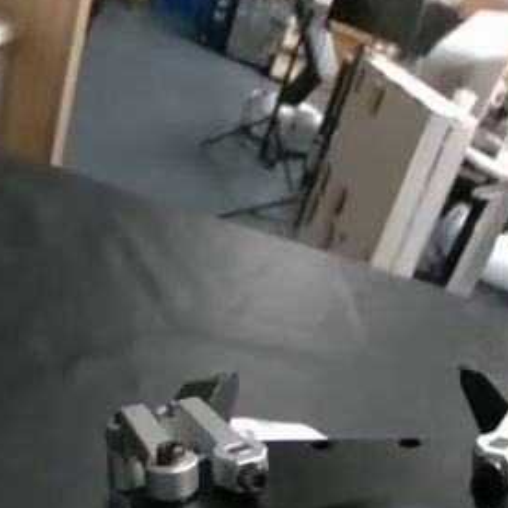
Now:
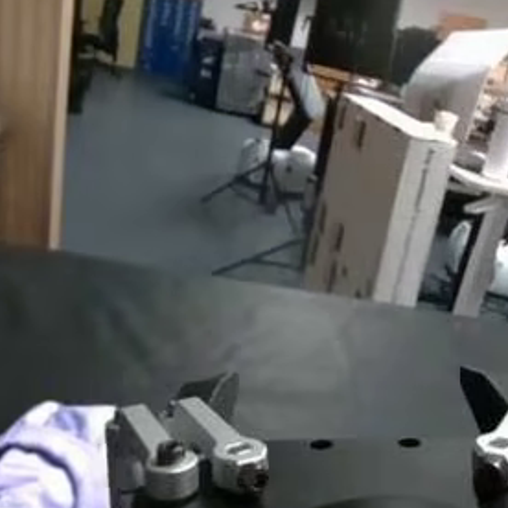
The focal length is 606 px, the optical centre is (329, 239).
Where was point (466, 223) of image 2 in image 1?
[463, 207]
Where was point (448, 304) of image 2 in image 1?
[440, 284]
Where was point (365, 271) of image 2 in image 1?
[364, 240]
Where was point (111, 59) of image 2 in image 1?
out of view
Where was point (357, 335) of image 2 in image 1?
[371, 304]
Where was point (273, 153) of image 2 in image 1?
[279, 108]
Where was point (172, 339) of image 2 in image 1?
[185, 281]
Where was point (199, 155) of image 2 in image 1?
[203, 98]
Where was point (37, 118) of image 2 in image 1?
[54, 32]
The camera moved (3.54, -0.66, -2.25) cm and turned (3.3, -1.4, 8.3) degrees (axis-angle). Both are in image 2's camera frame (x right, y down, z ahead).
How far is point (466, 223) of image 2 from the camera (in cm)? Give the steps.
In image 1: (463, 207)
Lens distortion: small
With the camera's turn undone = (463, 207) rotated by (-3.3, 1.4, -8.3) degrees = (475, 222)
Shift in x = 475 - 466 = 9 px, too small to triangulate
Estimated depth ≈ 323.2 cm
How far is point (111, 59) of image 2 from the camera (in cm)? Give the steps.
In image 1: out of view, so can't triangulate
Estimated depth ≈ 700.7 cm
